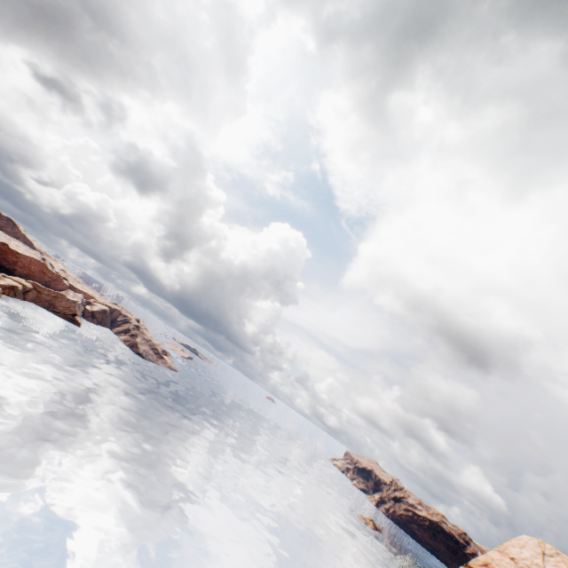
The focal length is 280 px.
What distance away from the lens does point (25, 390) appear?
154 feet

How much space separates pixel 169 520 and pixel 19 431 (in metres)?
23.3

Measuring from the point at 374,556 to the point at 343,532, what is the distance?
9535mm

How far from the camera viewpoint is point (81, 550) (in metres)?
27.9

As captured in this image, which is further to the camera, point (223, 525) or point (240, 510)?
point (240, 510)

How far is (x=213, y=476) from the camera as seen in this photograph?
60875 millimetres

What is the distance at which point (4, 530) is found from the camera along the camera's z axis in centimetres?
2533

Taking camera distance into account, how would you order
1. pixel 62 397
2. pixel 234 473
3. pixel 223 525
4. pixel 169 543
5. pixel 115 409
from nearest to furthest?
pixel 169 543 < pixel 223 525 < pixel 62 397 < pixel 115 409 < pixel 234 473

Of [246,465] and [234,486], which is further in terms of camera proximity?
[246,465]

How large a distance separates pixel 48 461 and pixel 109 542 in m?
13.3

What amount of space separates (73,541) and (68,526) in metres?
1.84

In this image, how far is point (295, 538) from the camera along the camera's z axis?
190 feet

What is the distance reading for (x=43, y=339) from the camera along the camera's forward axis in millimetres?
72688

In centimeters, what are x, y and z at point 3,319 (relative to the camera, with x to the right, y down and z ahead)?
(-6812, 850, 6888)

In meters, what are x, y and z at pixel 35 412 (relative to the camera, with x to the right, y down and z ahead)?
(-37.94, 19.61, 43.44)

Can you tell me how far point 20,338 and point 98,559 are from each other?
57.5m

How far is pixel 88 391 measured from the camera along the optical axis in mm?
61094

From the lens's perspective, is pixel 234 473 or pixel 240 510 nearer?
pixel 240 510

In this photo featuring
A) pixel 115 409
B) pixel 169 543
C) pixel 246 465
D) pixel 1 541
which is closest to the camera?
pixel 1 541

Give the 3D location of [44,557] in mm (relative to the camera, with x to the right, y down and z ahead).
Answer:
(-21292, 24373, 25281)

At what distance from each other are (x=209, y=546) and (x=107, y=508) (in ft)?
50.6

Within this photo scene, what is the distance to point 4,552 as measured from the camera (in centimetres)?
2375

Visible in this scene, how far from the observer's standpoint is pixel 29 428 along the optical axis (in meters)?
39.4
